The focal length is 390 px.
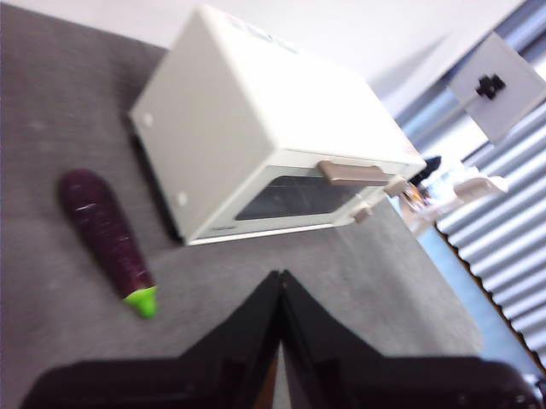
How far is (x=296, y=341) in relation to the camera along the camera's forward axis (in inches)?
3.47

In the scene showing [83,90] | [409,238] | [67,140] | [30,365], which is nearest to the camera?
[30,365]

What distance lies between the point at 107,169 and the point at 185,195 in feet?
0.379

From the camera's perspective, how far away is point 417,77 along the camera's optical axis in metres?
1.415

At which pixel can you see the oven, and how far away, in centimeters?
(257, 145), 35.4 centimeters

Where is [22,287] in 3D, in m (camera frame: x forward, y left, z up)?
(0.332, 0.219, -0.071)

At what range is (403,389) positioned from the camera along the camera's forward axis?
0.051 metres

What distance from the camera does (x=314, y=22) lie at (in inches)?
34.40

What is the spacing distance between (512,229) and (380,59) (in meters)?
2.237

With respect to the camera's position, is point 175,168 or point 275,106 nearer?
point 275,106

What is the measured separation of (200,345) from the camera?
83 millimetres

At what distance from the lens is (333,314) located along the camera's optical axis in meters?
0.572

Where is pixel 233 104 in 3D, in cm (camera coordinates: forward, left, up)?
(37.4, 4.4, 9.8)

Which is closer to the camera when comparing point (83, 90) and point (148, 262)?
point (148, 262)

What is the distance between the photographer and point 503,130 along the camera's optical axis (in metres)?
1.171

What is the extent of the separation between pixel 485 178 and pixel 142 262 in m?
1.710

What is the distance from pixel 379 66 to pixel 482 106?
1.137 ft

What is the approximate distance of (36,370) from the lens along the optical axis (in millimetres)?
303
